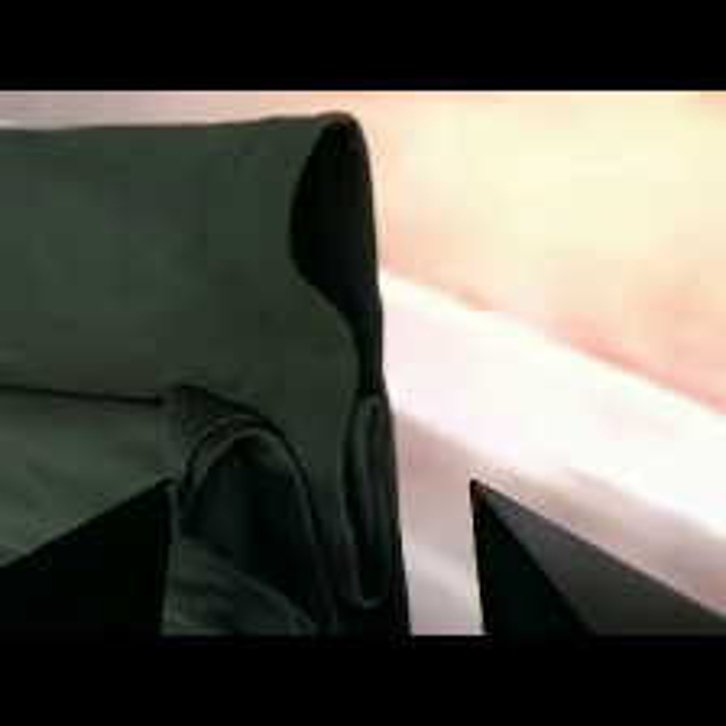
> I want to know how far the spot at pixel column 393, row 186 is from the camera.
That's 18.9 centimetres.
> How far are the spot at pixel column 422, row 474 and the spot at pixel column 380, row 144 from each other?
I get 8.9 centimetres.
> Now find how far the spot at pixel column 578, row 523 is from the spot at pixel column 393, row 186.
Just about 9.9 centimetres.
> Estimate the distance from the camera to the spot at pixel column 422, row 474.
The camera is 20.9 centimetres from the spot at pixel column 422, row 474.
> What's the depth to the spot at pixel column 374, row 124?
Close to 18.6 centimetres.
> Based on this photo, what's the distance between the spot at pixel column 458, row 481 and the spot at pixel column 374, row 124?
The distance is about 9.7 centimetres.
